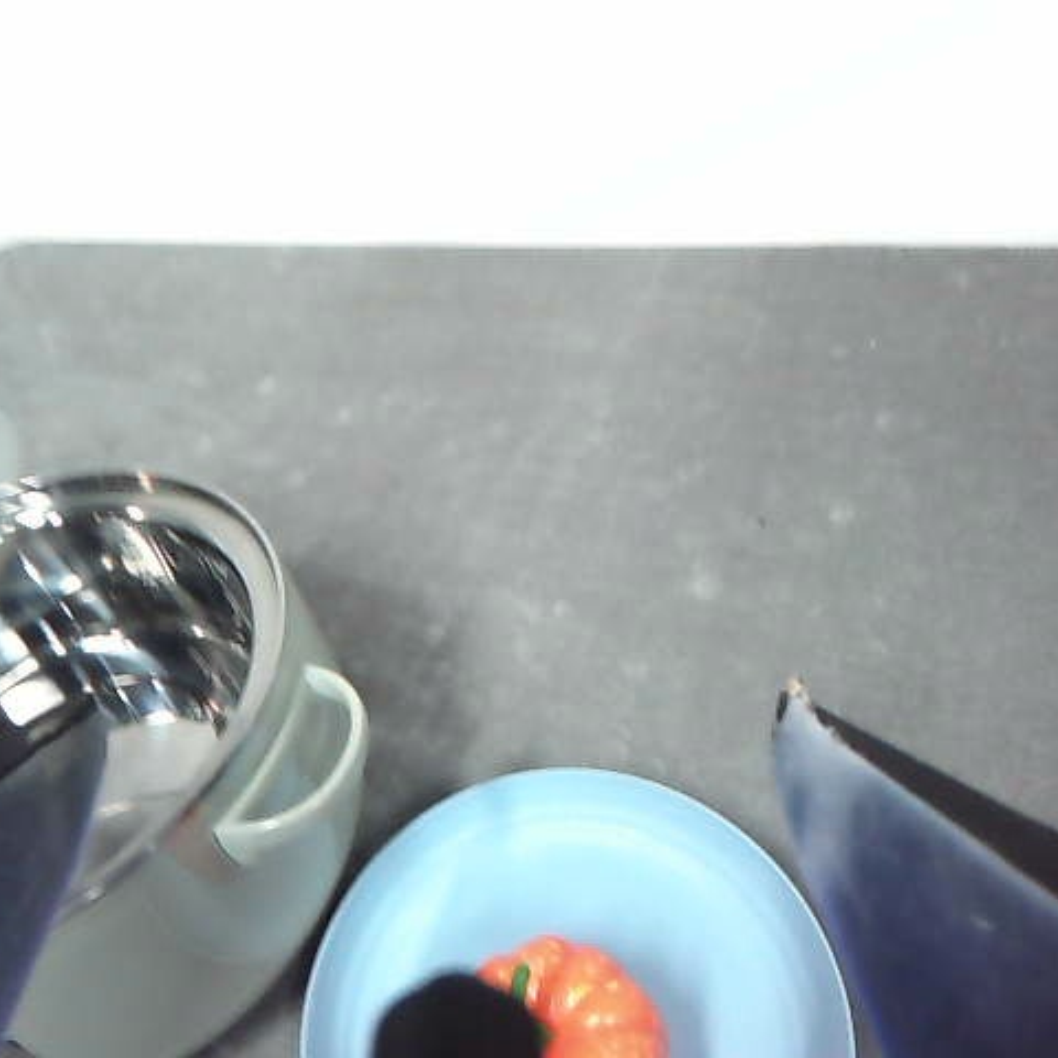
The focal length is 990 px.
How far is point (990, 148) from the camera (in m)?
0.641
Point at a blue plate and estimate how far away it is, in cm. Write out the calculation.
Position in the image: (611, 860)
Endpoints: (338, 913), (810, 913)
Apparent size = 810 − 338 = 472 px
Physical size ≈ 18.4 cm
Depth = focal length × physical size / apparent size = 990 × 18.4 / 472 = 38.6 cm
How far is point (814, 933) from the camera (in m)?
0.368
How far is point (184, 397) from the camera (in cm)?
74.7
